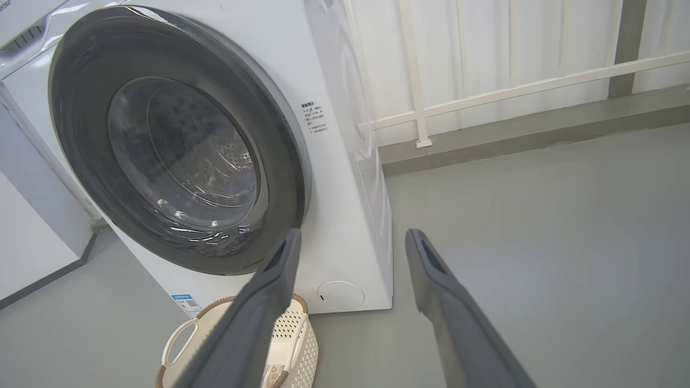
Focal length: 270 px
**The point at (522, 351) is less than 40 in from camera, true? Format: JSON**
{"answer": true}

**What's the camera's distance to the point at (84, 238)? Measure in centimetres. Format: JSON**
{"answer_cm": 140.5}

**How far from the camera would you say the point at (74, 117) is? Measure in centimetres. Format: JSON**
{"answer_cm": 43.8}

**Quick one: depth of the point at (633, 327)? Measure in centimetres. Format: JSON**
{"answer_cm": 42.3}

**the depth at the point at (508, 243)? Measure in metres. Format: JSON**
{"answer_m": 0.682}

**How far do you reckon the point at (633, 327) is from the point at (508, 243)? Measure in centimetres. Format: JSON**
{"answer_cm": 28.5}

